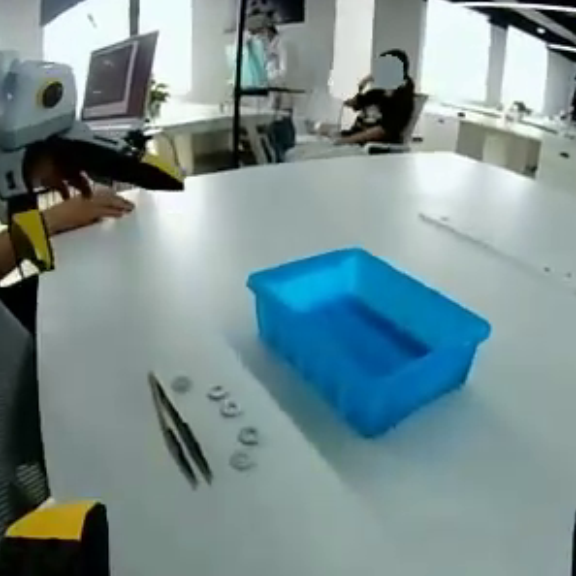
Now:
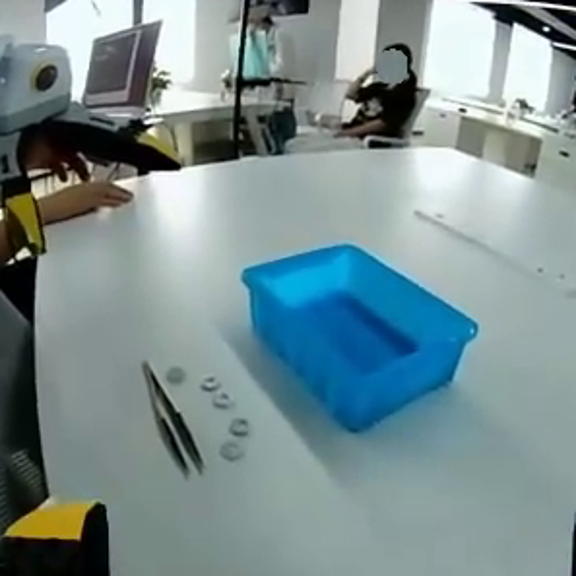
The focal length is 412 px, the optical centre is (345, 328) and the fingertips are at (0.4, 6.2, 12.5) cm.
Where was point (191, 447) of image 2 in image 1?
[199, 458]
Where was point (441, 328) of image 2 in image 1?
[453, 330]
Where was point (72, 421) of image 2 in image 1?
[76, 429]
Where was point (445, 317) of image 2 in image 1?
[457, 318]
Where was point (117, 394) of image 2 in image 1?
[122, 404]
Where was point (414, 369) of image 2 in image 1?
[426, 372]
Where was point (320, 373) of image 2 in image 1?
[331, 378]
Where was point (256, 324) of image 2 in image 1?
[263, 330]
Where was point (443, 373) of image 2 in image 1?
[455, 375]
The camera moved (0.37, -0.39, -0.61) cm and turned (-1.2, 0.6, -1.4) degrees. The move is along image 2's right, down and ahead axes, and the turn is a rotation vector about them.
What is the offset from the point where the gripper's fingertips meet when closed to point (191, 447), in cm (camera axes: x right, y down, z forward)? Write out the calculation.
Match in image 1: (199, 458)
Lens distortion: too large to triangulate
Depth by eye ≈ 24.9 cm
Right of the camera ≈ -10.1 cm
Down from the camera ≈ 7.9 cm
From the fingertips = (right, down, depth) - fingertips = (-10.1, 7.9, 24.9) - (0.4, 6.2, 12.5) = (-10.5, 1.7, 12.4) cm
Is that point where the fingertips would close? no
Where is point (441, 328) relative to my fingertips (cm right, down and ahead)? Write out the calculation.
Match in image 1: (453, 330)
Lens distortion: small
Corrected for the turn = (453, 330) rotated by (1.2, -0.6, 1.4) degrees = (448, 324)
Shift in x = 448 - 441 = 7 px, too small to triangulate
Depth by eye ≈ 32.4 cm
Right of the camera ≈ 7.7 cm
Down from the camera ≈ 0.0 cm
From the fingertips = (right, down, depth) - fingertips = (7.7, 0.0, 32.4) - (0.4, 6.2, 12.5) = (7.3, -6.2, 19.9) cm
Is that point where the fingertips would close? no
